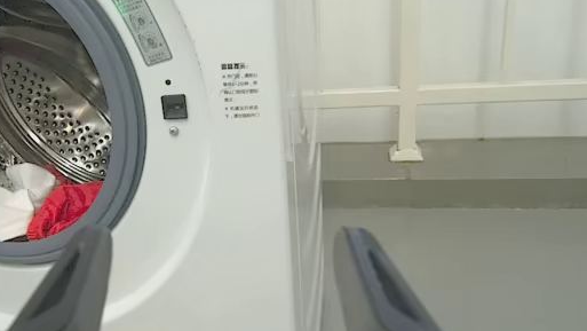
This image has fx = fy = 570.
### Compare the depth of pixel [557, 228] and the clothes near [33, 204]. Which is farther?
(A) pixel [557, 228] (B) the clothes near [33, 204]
(A)

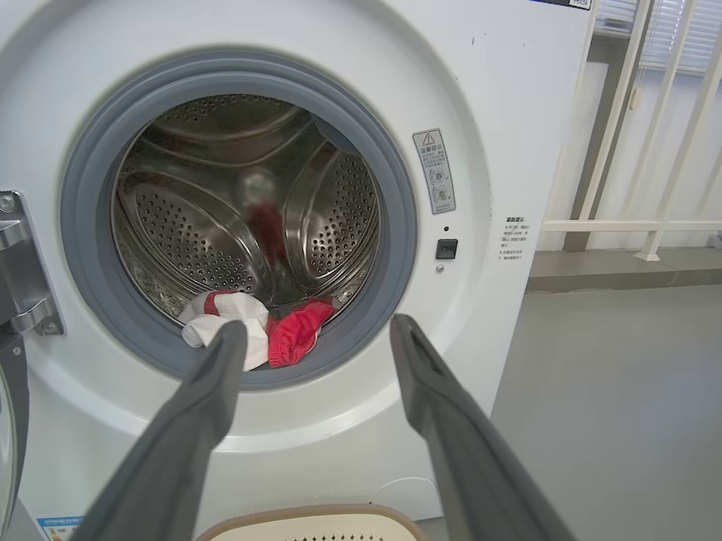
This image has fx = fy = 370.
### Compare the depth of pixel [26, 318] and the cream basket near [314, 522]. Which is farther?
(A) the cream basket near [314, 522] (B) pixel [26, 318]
(A)

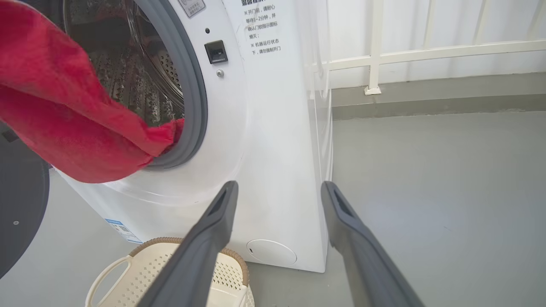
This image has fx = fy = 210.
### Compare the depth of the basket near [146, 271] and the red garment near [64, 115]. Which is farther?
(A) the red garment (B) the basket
(B)

